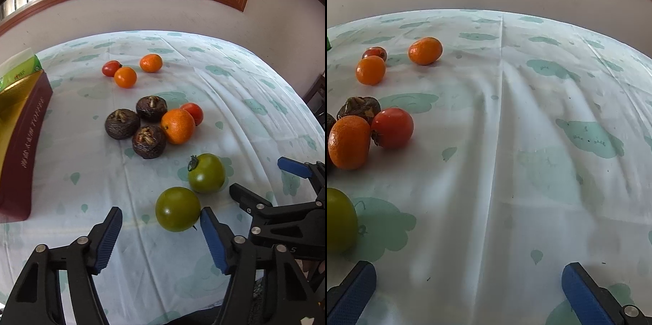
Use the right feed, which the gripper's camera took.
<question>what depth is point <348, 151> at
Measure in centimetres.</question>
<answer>11.9 cm.</answer>
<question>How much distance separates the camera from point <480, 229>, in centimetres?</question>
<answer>12.0 cm.</answer>
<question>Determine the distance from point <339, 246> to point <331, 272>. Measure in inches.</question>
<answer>0.9 in.</answer>
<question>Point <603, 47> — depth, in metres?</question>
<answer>0.410 m.</answer>
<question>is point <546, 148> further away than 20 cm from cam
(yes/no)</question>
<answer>No.</answer>
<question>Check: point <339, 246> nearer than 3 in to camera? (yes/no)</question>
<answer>No.</answer>
